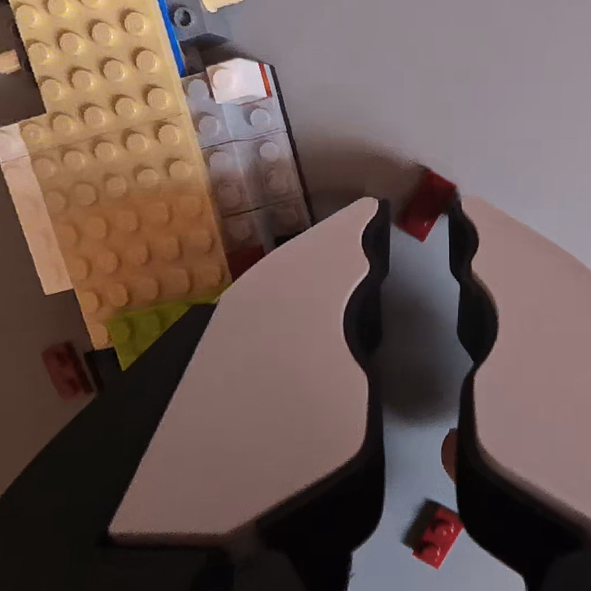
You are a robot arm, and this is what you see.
- Distance of the surface at 205,99 from the lens?
- approximately 13.8 cm
- Judging from the image, how far is the surface at 131,555 from the surface at 388,440?
- approximately 10.4 cm
- what is distance between the surface at 205,99 and the surface at 64,471
- approximately 8.7 cm
